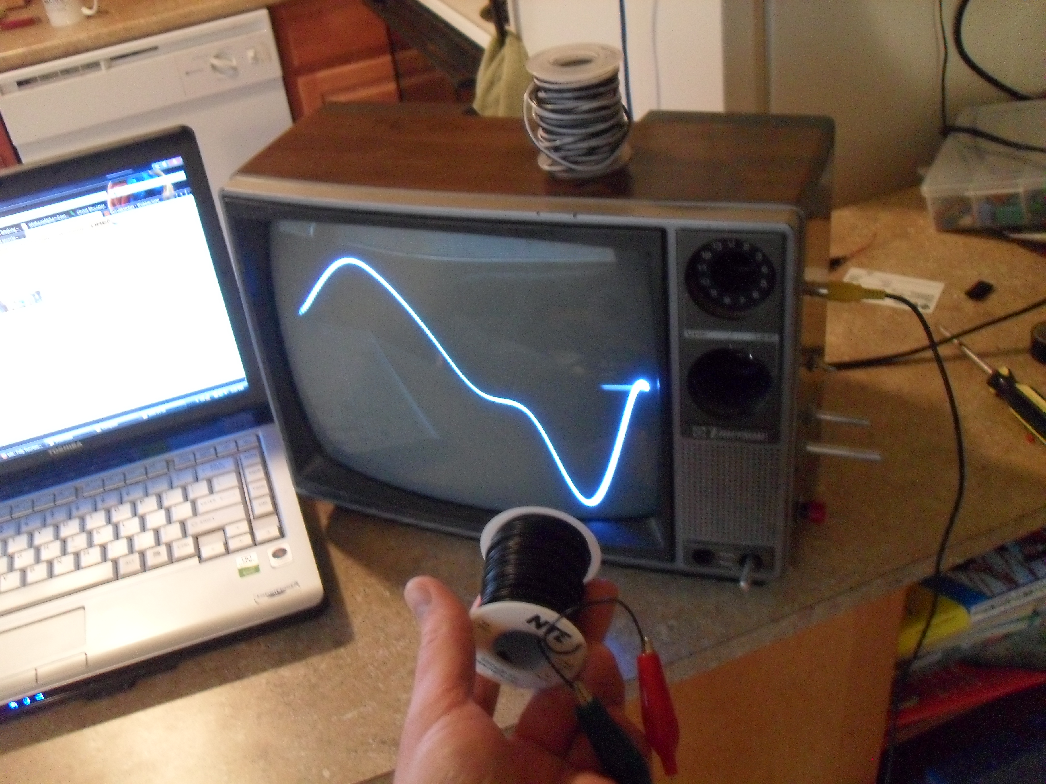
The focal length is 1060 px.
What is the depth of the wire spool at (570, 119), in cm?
66.8
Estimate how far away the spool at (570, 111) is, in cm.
66.8
